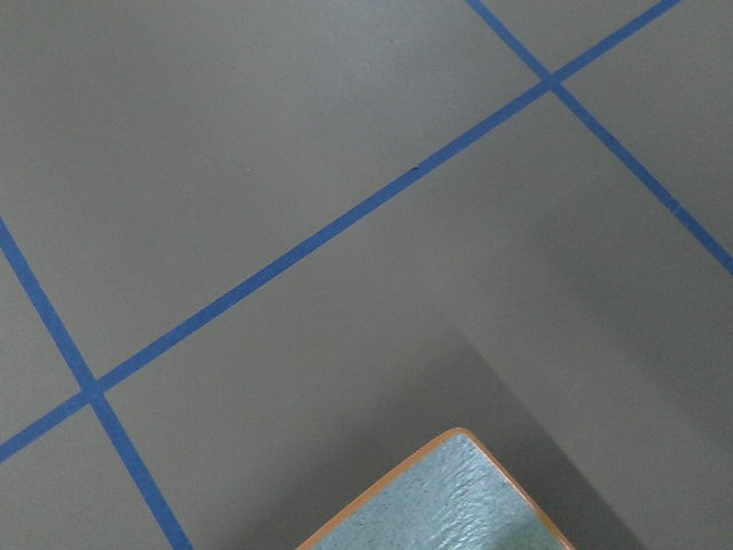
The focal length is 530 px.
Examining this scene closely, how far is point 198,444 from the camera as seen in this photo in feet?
1.104

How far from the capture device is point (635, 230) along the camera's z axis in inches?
15.08

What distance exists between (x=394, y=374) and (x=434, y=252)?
0.090 meters

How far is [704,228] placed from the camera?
1.261 ft

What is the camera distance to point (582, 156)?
400mm

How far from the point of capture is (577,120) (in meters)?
0.409

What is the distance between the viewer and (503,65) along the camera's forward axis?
0.423 meters

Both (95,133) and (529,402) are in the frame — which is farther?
(95,133)

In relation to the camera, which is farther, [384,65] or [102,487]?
[384,65]

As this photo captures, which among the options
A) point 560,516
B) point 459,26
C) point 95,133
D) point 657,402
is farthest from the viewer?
point 459,26

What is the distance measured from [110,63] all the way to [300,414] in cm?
31.1

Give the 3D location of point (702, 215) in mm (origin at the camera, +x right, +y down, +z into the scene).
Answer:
(245, -45, 387)

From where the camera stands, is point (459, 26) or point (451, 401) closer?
point (451, 401)

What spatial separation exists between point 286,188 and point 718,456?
0.339 meters

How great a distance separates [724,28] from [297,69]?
0.354 metres

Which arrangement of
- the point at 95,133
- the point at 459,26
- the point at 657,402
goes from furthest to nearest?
1. the point at 459,26
2. the point at 95,133
3. the point at 657,402

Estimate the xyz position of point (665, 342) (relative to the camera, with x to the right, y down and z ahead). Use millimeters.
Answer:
(203, 44, 359)

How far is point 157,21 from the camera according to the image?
0.430m

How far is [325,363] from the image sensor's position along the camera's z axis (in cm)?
35.2

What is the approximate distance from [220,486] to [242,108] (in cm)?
27.1

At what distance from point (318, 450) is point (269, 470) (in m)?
0.033

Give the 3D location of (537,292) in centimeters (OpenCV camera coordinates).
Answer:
(11.9, 1.1, 36.9)

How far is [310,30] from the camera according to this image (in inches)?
16.91
